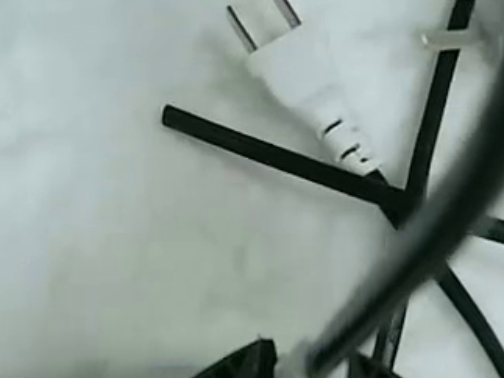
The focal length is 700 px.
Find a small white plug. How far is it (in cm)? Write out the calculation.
Location: (294, 63)
Opposite edges: (285, 105), (333, 60)
Apparent size = sqrt((333 - 285)^2 + (105 - 60)^2) = 66 px
Actual size ≈ 1.5 cm
Depth = focal length * actual size / apparent size = 700 * 1.5 / 66 = 15.9 cm
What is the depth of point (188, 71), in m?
0.165
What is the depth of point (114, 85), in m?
0.164
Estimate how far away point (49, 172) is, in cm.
16.0
